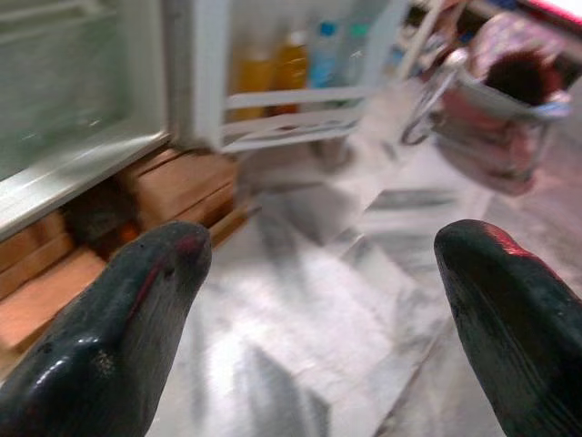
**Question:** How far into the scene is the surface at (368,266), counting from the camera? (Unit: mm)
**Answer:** 988 millimeters.

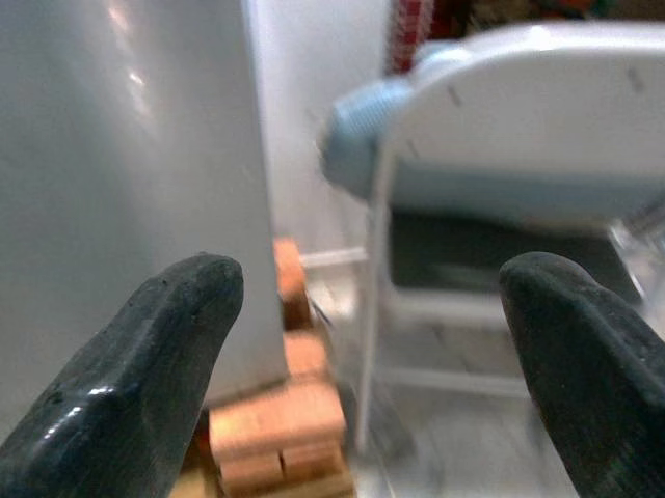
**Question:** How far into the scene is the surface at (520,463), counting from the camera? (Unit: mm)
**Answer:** 826 millimeters.

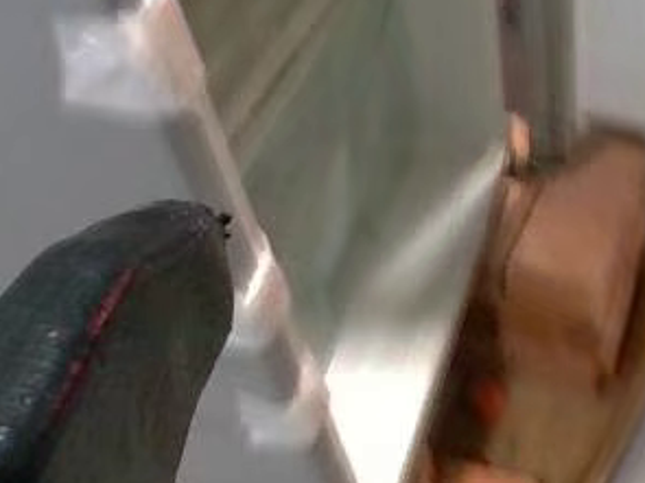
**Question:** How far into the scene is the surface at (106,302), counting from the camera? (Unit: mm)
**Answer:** 74 millimeters.

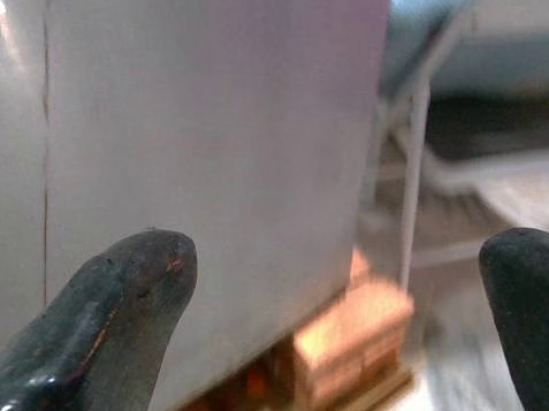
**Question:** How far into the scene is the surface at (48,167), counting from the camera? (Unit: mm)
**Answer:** 329 millimeters.

